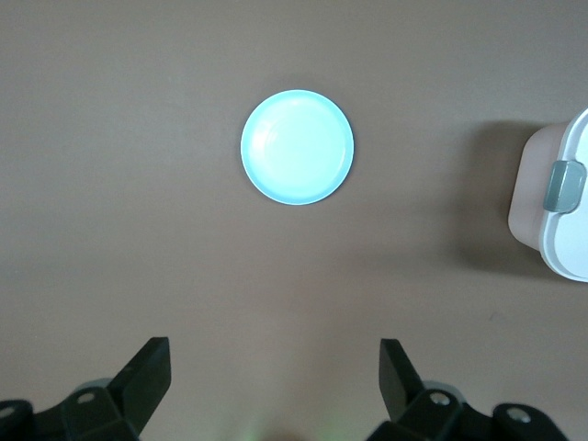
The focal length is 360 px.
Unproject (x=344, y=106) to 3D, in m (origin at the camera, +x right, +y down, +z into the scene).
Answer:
(0.078, -0.195, 0.585)

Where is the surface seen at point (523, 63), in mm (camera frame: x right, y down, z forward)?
(361, -256, 563)

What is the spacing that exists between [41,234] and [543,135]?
0.85 metres

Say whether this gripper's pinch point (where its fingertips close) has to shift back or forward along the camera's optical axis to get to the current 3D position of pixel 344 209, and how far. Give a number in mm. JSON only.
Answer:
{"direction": "forward", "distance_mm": 450}

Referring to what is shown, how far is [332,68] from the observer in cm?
57.6

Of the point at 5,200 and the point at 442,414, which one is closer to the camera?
the point at 442,414

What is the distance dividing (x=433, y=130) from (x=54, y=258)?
0.71 m

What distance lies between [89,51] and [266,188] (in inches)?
14.63

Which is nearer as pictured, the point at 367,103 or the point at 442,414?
the point at 442,414

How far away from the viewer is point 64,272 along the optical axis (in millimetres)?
655

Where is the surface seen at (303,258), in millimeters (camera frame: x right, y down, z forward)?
(12, 60, 632)

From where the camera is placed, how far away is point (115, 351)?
678 millimetres

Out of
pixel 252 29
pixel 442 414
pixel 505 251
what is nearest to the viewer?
pixel 442 414

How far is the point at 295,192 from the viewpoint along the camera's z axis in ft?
1.99

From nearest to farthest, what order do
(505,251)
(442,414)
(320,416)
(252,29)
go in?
(442,414) < (252,29) < (505,251) < (320,416)

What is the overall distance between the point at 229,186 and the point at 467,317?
0.48 meters

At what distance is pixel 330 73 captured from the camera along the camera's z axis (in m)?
0.58

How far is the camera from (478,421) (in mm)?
102

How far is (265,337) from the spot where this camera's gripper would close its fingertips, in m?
0.52

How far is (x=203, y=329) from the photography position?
26.09 inches

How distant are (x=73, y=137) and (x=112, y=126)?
2.92 inches

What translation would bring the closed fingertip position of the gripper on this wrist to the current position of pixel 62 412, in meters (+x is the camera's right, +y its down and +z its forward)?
(-0.056, -0.009, -0.065)

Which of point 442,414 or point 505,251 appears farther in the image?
point 505,251

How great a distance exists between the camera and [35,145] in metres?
0.62

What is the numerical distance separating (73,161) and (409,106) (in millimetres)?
583

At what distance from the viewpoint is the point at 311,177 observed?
0.60m

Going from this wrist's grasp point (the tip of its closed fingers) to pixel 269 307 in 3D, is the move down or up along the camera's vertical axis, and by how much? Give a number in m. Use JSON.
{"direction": "down", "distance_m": 0.089}
